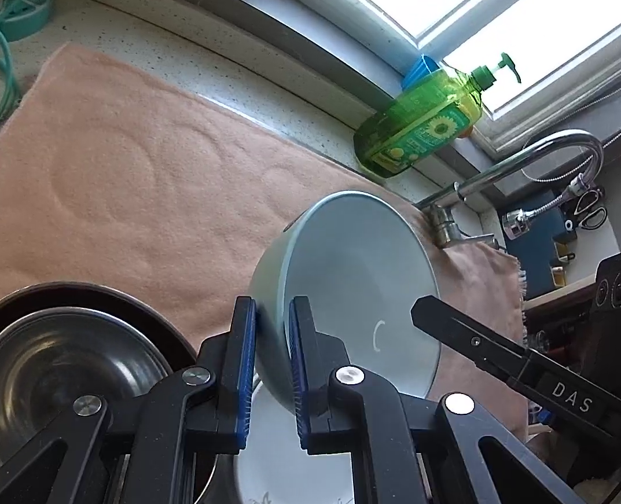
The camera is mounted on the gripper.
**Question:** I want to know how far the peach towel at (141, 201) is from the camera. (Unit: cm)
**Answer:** Roughly 25.1cm.

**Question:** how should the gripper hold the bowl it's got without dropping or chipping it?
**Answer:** firm grip on the rim, move slowly

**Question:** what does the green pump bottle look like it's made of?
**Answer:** translucent plastic

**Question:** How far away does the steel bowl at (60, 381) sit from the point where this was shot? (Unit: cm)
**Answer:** Roughly 13.7cm.

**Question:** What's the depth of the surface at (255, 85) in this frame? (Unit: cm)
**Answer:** Roughly 44.1cm.

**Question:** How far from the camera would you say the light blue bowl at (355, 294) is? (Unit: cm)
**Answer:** Roughly 18.5cm.

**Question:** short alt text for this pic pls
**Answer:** Gripper holding dishware by a kitchen sink

